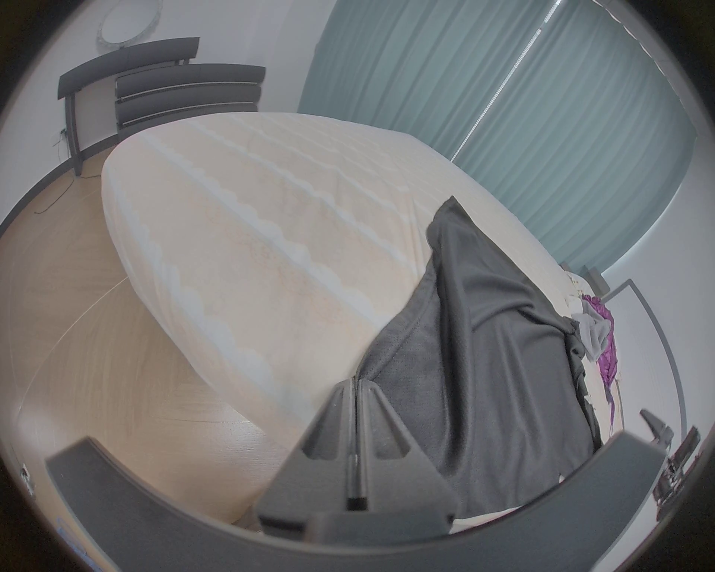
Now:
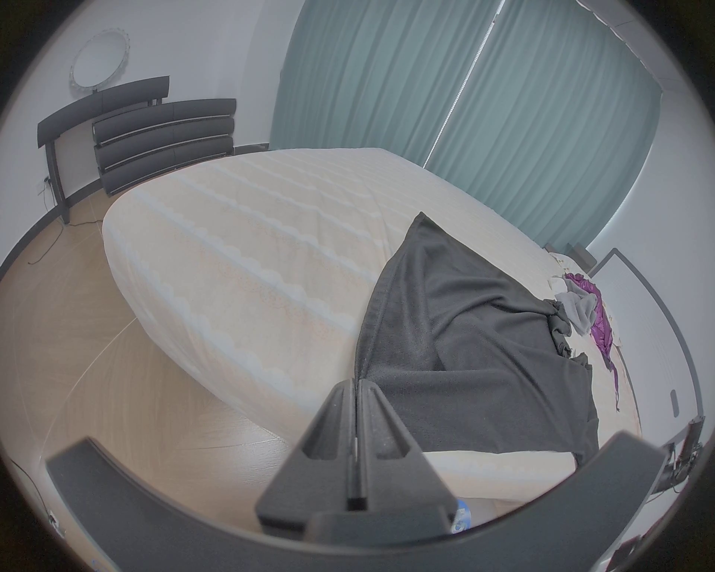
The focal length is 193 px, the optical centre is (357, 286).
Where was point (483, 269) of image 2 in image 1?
[510, 270]
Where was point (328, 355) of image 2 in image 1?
[328, 341]
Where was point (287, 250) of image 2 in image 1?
[295, 204]
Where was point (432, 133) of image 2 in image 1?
[464, 128]
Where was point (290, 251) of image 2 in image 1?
[299, 206]
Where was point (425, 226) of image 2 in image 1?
[454, 213]
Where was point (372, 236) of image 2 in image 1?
[397, 209]
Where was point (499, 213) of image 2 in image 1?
[521, 221]
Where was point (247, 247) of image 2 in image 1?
[246, 194]
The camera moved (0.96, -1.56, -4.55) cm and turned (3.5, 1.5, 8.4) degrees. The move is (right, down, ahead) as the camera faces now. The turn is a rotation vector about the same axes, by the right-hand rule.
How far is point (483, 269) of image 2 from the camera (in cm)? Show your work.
Match in image 1: (510, 270)
Lens distortion: too large to triangulate
Depth ≈ 34.5 cm
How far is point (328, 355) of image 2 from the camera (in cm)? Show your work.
Match in image 1: (328, 341)
Lens distortion: small
With the camera's turn undone = (328, 341) rotated by (-3.5, -1.5, -8.4) degrees = (332, 358)
Shift in x = 332 - 328 = 4 px, too small to triangulate
Depth ≈ 15.6 cm
